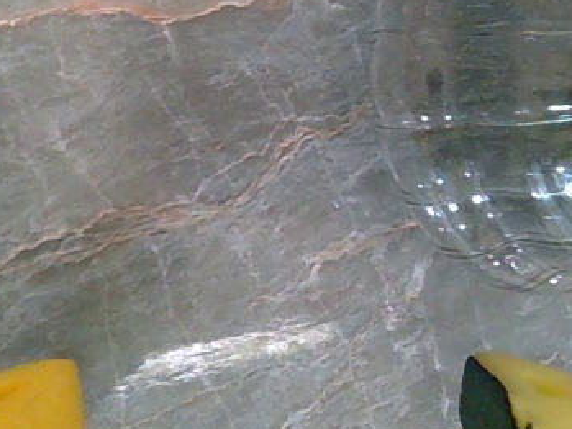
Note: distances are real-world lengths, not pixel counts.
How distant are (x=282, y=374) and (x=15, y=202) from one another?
0.071m

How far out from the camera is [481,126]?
126 millimetres

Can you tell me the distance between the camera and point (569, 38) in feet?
0.364

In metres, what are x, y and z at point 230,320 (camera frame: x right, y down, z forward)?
(-0.012, 0.023, 0.144)

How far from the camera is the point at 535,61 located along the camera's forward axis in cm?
11.6

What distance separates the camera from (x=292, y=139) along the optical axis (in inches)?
5.76

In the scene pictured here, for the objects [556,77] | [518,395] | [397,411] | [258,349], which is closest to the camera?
[518,395]

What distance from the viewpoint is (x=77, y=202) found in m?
0.124

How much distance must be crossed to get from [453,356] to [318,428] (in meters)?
0.044

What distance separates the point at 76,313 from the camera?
12.6cm

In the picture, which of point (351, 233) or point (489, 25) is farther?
point (351, 233)

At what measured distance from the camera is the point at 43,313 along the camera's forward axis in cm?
12.3

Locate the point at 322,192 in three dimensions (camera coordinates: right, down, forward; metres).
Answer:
(0.008, -0.005, 0.152)

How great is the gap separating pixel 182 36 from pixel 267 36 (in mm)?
20

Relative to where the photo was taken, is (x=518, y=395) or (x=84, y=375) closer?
(x=518, y=395)

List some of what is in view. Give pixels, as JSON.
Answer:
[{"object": "ribbed glass", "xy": [566, 53]}]

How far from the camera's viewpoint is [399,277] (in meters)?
0.166

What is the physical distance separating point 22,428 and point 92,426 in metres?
0.058
